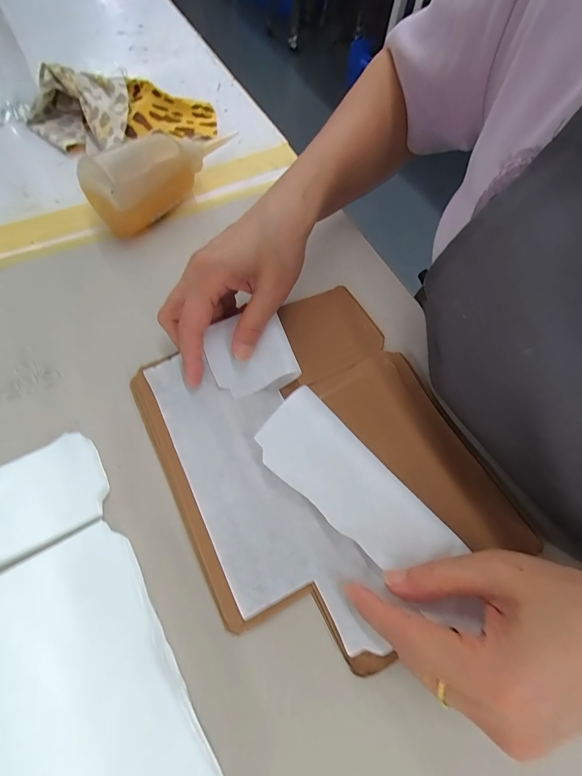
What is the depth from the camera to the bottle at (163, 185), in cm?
34.4
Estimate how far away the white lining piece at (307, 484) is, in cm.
23.0
